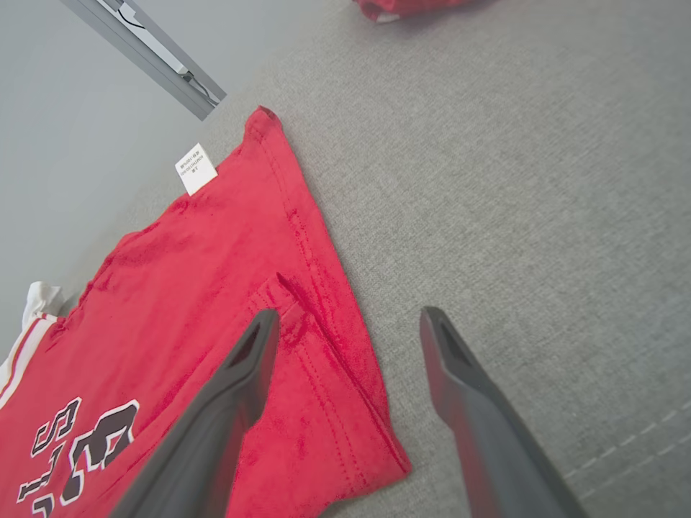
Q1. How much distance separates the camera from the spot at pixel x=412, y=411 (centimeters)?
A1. ~11.5 centimeters

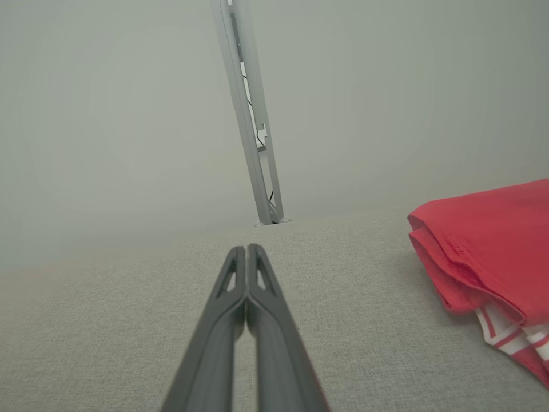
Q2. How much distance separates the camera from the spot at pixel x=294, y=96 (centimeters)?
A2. ~68.5 centimeters

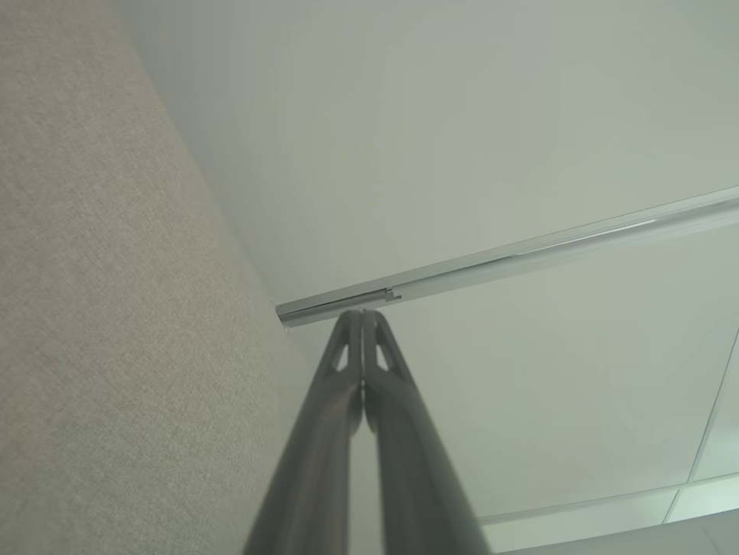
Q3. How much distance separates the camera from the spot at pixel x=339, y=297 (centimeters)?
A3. ~78.7 centimeters

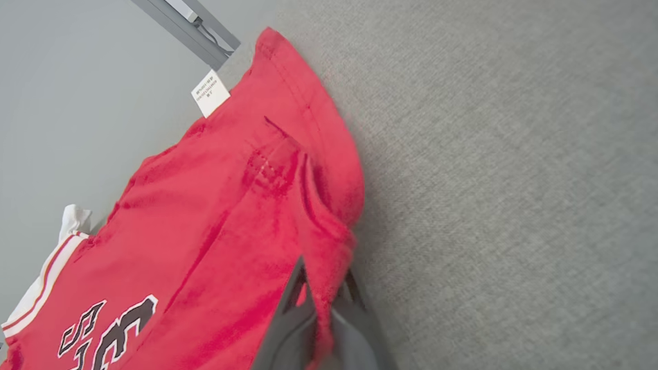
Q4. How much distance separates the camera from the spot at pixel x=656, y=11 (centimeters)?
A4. ~11.0 centimeters

